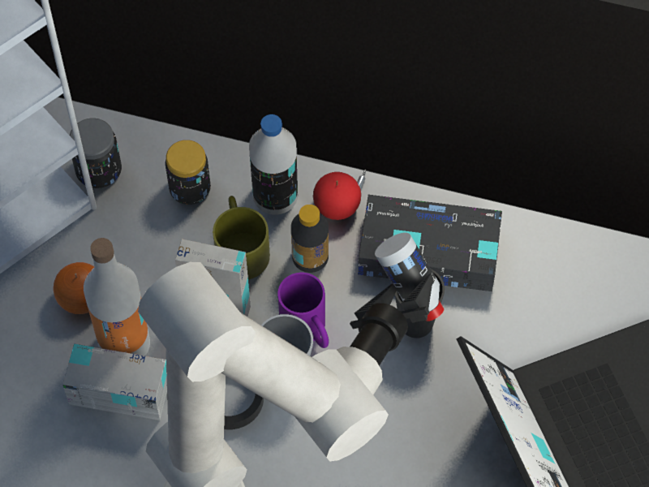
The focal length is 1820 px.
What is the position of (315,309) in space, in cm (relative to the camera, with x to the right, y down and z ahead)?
(-1.3, 9.5, 260.7)

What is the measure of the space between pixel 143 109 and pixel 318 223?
2.918 feet

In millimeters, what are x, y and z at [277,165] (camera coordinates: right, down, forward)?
(-68, -113, 2664)

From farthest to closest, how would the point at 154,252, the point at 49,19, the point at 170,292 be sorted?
the point at 154,252 → the point at 49,19 → the point at 170,292

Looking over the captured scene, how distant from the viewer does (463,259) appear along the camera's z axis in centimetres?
269.2

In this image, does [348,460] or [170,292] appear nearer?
[170,292]

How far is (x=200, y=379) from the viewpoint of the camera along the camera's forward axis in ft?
6.809

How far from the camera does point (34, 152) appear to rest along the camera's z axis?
263.5cm

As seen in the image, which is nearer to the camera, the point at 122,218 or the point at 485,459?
the point at 485,459

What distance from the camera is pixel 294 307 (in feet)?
8.902

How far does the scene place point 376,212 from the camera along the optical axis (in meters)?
2.730

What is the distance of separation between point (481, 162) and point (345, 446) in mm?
1161

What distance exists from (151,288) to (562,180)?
1.361 m

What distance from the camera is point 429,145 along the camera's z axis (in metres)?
3.276

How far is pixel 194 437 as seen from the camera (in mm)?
2260

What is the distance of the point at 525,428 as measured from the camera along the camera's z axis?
251.3cm

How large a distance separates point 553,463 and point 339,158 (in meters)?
1.011
